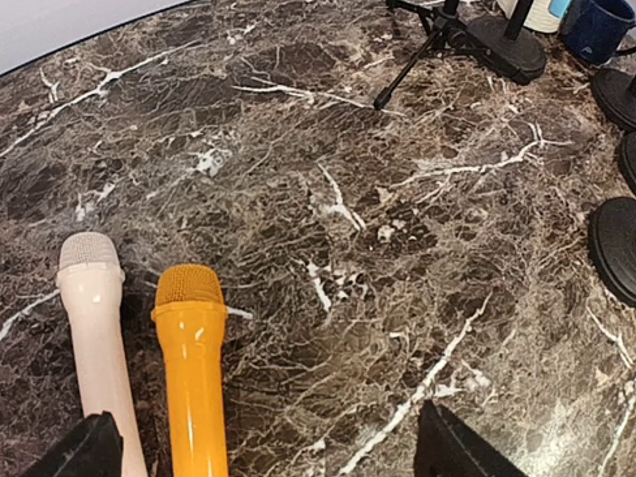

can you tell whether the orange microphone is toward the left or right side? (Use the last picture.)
left
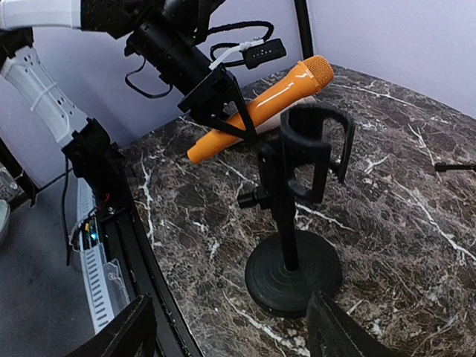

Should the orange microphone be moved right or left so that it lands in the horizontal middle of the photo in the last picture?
left
